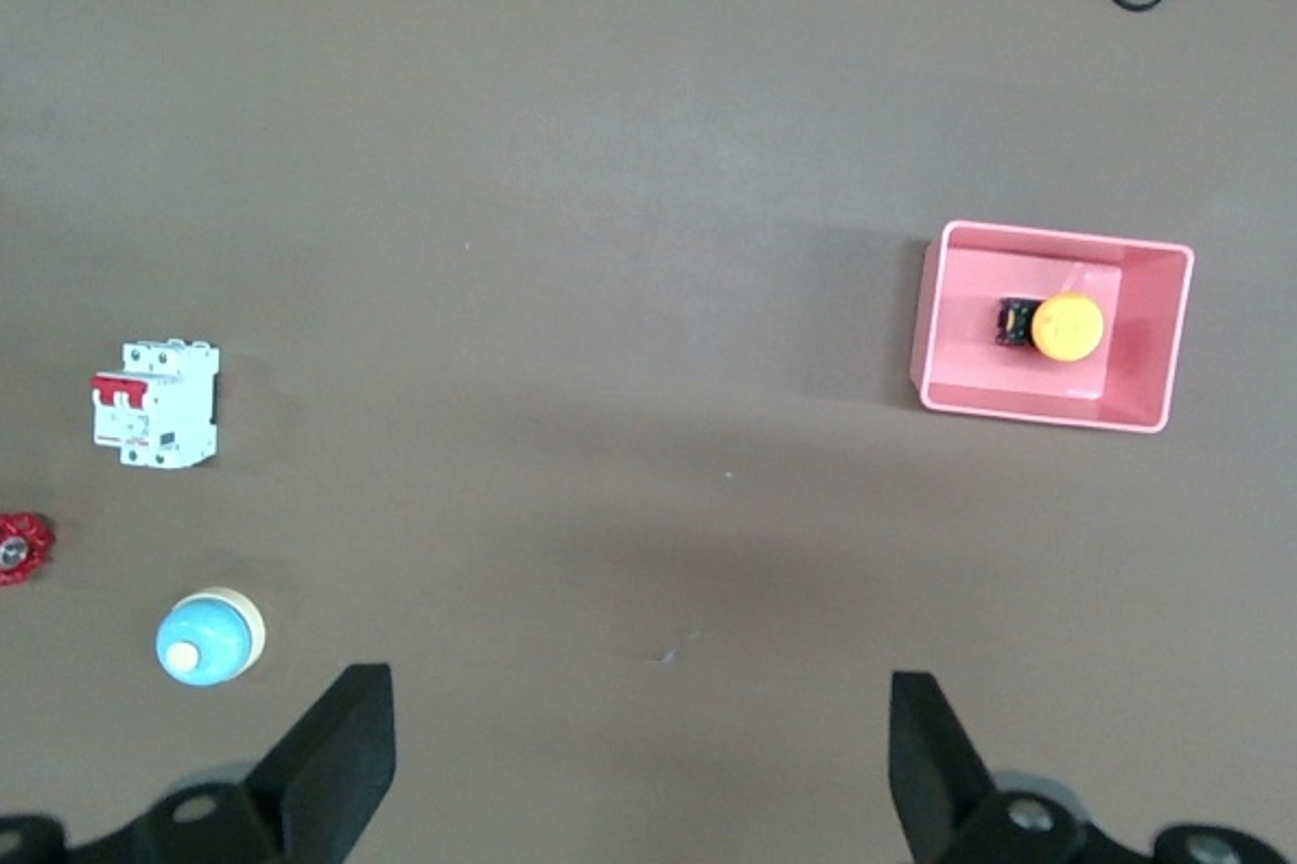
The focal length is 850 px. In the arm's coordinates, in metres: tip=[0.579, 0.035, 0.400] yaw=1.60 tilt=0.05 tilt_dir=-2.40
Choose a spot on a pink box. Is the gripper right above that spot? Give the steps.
Pink box: at (978, 265)
Going straight down, the gripper lands at: (703, 425)
Error right in the image ≈ 0.180 m
Error up in the image ≈ 0.103 m
Image right, in the arm's axes = (cos(yaw), sin(yaw)) = (cos(1.60), sin(1.60)) = (-0.029, 1.000)
Image up, in the arm's axes = (-sin(yaw), cos(yaw)) = (-1.000, -0.029)
Move = error right · image right + error up · image up = 0.180 · (-0.029, 1.000) + 0.103 · (-1.000, -0.029) = (-0.108, 0.177) m
Goal = tip + move = (0.579, 0.035) + (-0.108, 0.177) = (0.471, 0.212) m
Distance to move = √((-0.108)² + 0.177²) = 0.207 m
Lined up (within 0.02 m)? 0.207 ≥ 0.02, so no
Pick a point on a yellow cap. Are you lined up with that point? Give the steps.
Yellow cap: at (1066, 324)
Going straight down, the gripper lands at: (703, 425)
Error right in the image ≈ 0.205 m
Error up in the image ≈ 0.065 m
Image right, in the arm's axes = (cos(yaw), sin(yaw)) = (cos(1.60), sin(1.60)) = (-0.029, 1.000)
Image up, in the arm's axes = (-sin(yaw), cos(yaw)) = (-1.000, -0.029)
Move = error right · image right + error up · image up = 0.205 · (-0.029, 1.000) + 0.065 · (-1.000, -0.029) = (-0.071, 0.203) m
Goal = tip + move = (0.579, 0.035) + (-0.071, 0.203) = (0.508, 0.238) m
Distance to move = √((-0.071)² + 0.203²) = 0.215 m
Lined up (within 0.02 m)? 0.215 ≥ 0.02, so no
